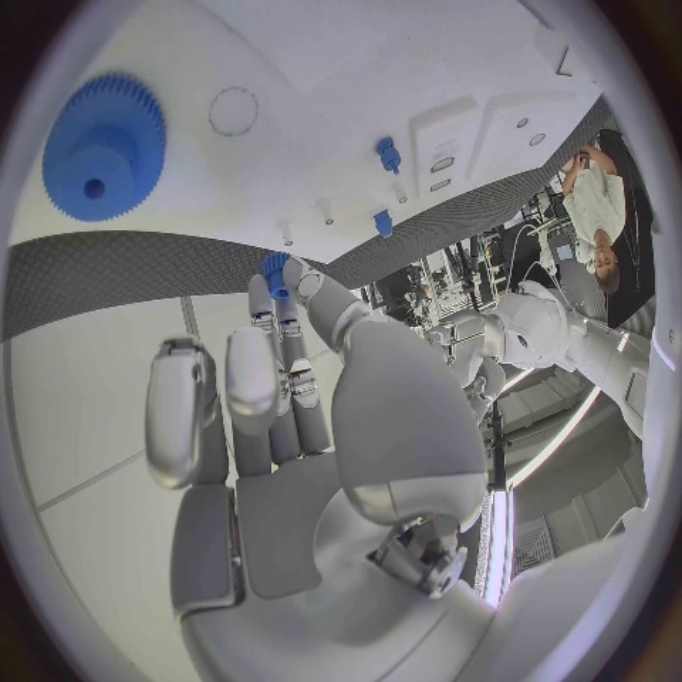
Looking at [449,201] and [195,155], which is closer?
[195,155]

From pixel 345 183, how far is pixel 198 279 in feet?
0.612

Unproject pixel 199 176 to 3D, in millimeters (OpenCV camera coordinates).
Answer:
(-80, -79, 82)

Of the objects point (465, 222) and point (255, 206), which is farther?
point (465, 222)

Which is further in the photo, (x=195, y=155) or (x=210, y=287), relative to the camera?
(x=210, y=287)

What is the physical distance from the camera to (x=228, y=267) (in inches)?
8.17

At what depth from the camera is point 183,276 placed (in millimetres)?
170

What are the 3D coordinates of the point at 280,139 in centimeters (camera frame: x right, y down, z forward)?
(-3.1, -9.5, 8.7)

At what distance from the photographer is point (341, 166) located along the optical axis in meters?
0.126

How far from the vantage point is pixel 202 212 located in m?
0.108

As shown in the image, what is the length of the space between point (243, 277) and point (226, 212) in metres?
0.143

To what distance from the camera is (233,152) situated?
80mm

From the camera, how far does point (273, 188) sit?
0.122 metres

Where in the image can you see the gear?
[103,147]

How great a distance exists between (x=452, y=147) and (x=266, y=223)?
0.177m

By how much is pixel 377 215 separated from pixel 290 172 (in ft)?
0.444

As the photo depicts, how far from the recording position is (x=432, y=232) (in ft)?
1.177

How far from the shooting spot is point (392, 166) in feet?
0.383
